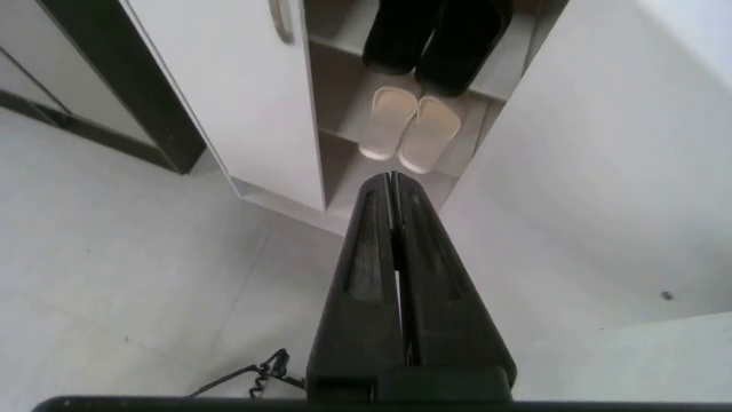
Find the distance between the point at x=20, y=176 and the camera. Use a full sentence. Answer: The distance from the camera to the point at x=20, y=176 is 1133 mm.
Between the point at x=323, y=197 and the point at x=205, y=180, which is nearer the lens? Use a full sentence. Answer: Checking the point at x=205, y=180 against the point at x=323, y=197, the one with less depth is the point at x=323, y=197.
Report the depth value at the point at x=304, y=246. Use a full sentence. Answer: The distance from the camera to the point at x=304, y=246 is 1030 mm.
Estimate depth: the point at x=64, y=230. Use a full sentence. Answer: The range from the camera to the point at x=64, y=230 is 1067 mm.
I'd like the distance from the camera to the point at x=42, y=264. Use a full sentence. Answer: The photo places the point at x=42, y=264 at a depth of 1032 mm.
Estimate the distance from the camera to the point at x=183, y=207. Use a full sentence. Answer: The photo places the point at x=183, y=207 at a depth of 1081 mm.
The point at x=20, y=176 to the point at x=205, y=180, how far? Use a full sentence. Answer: distance from the point at x=20, y=176 to the point at x=205, y=180 is roughly 580 mm
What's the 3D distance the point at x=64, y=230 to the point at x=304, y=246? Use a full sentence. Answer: Measured in 3D, the distance from the point at x=64, y=230 to the point at x=304, y=246 is 702 mm.
